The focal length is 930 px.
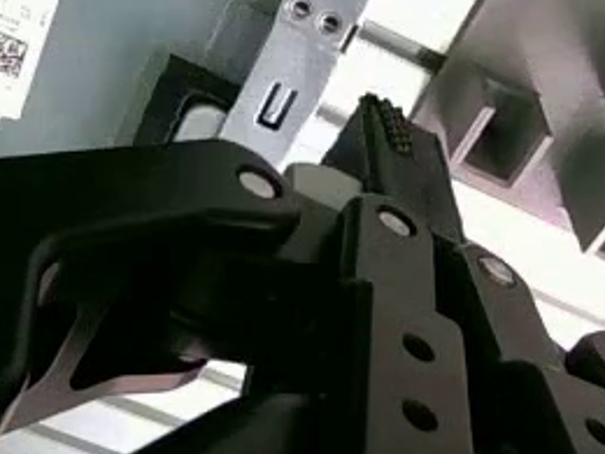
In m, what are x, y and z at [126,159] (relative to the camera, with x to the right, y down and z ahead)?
(-0.021, -0.008, 0.111)

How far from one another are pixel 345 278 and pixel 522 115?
0.273 metres

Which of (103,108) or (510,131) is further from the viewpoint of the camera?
(510,131)

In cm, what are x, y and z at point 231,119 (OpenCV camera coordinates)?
(-1.6, -2.4, 20.7)

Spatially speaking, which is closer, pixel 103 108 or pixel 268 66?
pixel 268 66

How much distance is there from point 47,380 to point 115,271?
0.014 m

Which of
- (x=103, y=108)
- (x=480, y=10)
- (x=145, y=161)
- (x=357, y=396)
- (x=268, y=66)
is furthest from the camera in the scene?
(x=480, y=10)

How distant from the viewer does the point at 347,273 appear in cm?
10.9

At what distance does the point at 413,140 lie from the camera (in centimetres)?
15.8

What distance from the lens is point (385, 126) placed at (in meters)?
0.158

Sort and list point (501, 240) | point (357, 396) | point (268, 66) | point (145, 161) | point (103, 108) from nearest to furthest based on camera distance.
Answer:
point (357, 396) < point (145, 161) < point (268, 66) < point (103, 108) < point (501, 240)

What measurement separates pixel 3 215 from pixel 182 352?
3.2 cm

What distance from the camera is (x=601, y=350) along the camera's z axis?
0.397 feet

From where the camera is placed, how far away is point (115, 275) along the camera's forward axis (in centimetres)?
10.5

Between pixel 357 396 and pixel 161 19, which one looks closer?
pixel 357 396

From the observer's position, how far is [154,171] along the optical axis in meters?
0.111

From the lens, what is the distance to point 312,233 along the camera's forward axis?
12.4 cm

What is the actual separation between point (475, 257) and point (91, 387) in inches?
2.19

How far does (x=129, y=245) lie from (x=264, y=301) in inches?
0.85

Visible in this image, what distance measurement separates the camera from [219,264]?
0.114m

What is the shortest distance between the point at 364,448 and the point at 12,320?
32 mm

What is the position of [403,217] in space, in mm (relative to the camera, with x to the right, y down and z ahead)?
(14, -1, 127)

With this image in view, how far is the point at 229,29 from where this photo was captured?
8.19 inches
